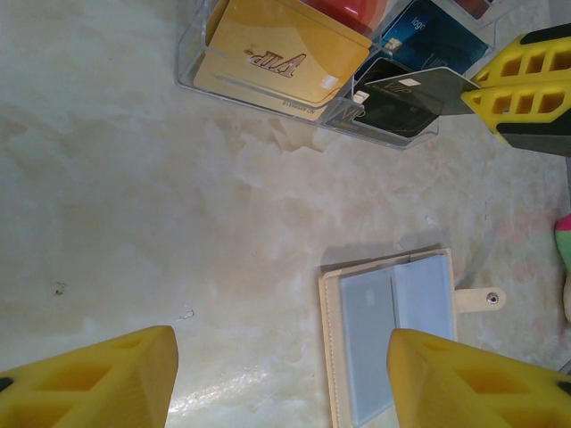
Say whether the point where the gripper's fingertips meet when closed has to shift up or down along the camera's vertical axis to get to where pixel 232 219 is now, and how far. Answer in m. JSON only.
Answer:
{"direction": "up", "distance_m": 0.033}

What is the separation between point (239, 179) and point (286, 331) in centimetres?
9.3

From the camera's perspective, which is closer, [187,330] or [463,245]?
[187,330]

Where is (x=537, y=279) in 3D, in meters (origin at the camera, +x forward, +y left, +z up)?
(0.457, -0.340, -0.082)

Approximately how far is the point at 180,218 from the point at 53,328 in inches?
2.74

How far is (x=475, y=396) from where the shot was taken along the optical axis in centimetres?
6.0

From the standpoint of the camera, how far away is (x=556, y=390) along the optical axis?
62 millimetres

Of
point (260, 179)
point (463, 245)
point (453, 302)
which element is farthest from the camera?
point (463, 245)

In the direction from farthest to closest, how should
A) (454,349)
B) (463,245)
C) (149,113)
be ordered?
(463,245), (149,113), (454,349)

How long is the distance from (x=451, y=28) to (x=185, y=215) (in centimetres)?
19.5

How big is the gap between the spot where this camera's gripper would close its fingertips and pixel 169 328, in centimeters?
3.0

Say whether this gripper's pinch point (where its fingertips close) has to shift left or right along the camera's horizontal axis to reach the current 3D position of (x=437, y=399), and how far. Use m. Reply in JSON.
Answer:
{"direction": "right", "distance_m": 0.030}

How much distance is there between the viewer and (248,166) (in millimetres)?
201

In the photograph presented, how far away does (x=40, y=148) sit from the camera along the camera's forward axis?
14.1 cm

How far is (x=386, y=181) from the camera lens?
277 mm

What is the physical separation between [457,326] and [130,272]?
297 mm

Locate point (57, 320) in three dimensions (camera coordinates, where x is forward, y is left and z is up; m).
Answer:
(0.140, 0.089, -0.042)

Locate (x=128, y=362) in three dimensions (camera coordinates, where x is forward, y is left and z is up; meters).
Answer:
(0.071, 0.031, -0.030)

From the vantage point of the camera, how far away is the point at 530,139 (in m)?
0.174

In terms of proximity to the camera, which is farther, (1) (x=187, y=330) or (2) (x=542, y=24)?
(2) (x=542, y=24)

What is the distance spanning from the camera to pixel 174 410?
0.540 feet

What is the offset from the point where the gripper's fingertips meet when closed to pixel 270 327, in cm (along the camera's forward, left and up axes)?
(10.7, 0.6, -2.9)

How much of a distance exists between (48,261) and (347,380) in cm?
18.3

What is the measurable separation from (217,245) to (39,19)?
12.5 cm

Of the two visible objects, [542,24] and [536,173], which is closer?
[536,173]

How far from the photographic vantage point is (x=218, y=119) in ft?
0.628

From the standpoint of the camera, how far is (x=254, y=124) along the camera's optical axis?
206mm
